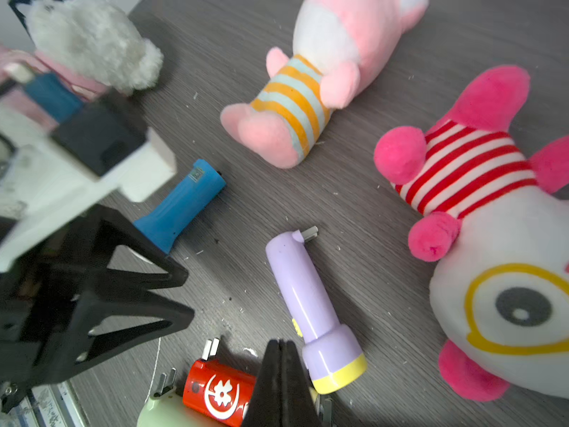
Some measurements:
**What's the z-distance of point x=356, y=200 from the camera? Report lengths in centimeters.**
Roughly 24.2 cm

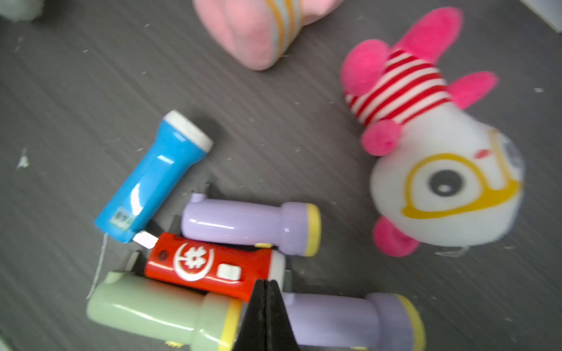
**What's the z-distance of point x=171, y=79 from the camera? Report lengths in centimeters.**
Roughly 22.3 cm

